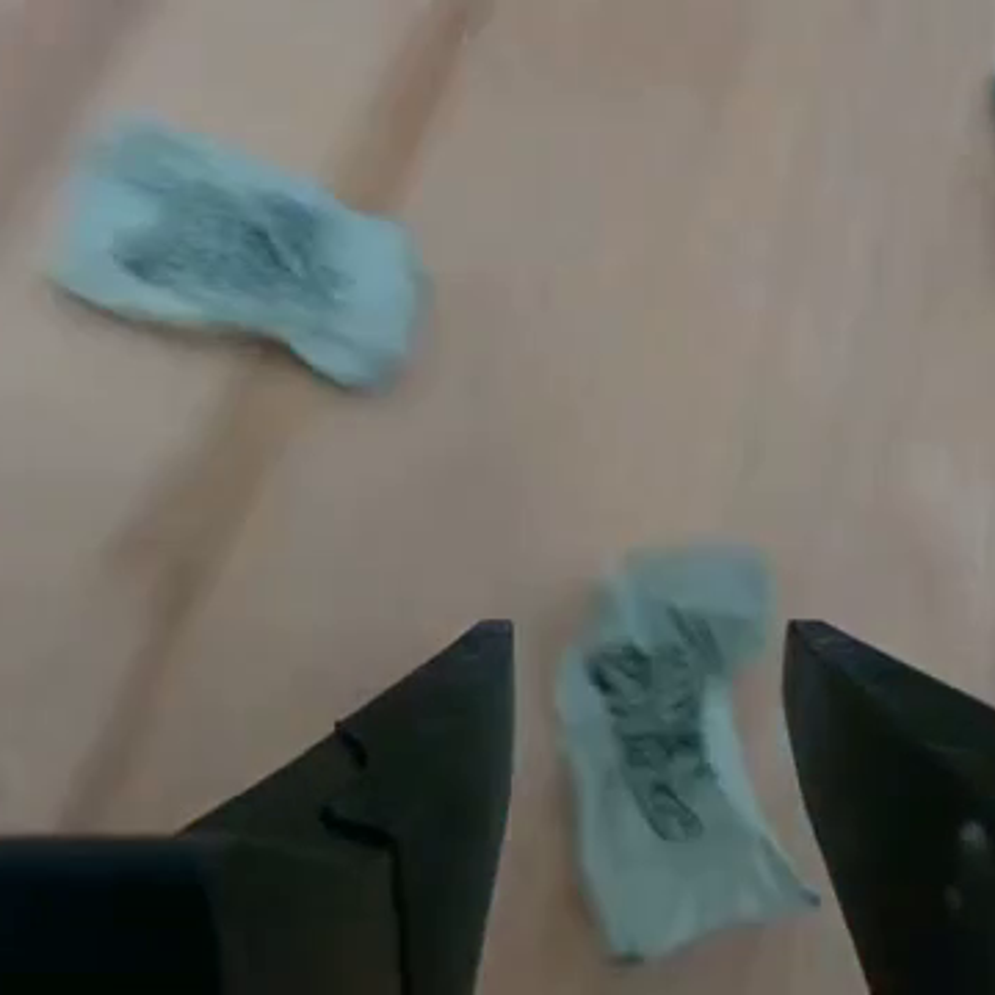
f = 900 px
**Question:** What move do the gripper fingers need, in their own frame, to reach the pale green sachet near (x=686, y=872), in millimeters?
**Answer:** Right: 7 mm; down: 34 mm; forward: 1 mm.

